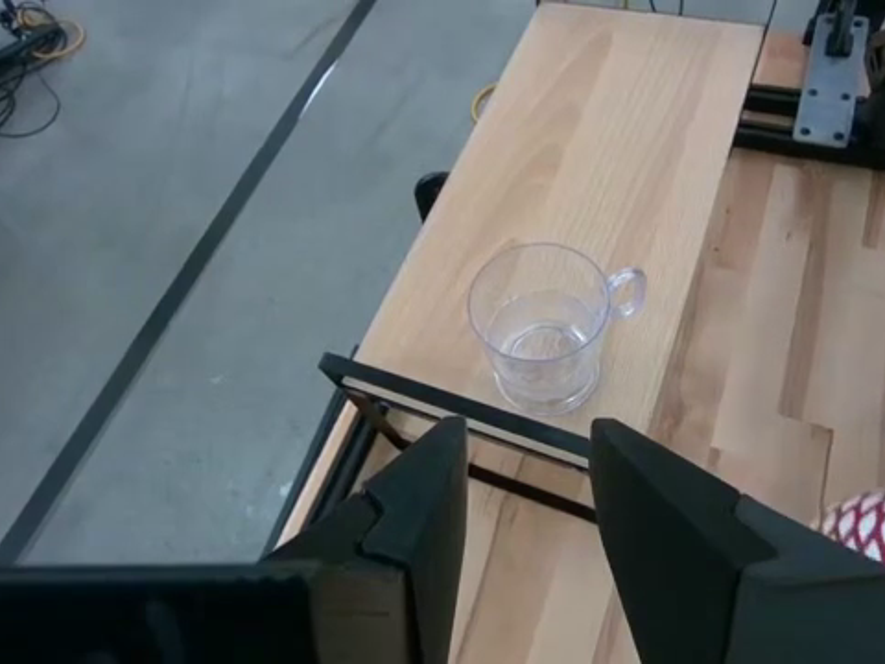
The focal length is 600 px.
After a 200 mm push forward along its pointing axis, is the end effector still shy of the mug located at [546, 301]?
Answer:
yep
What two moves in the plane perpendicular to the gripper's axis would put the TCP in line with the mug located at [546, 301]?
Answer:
3.7 cm to the right; 5.8 cm down
